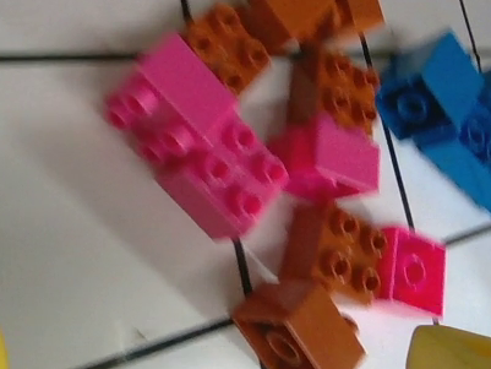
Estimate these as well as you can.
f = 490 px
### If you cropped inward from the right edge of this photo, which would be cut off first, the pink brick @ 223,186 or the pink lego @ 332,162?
the pink lego

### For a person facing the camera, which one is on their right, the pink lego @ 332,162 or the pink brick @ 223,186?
the pink brick

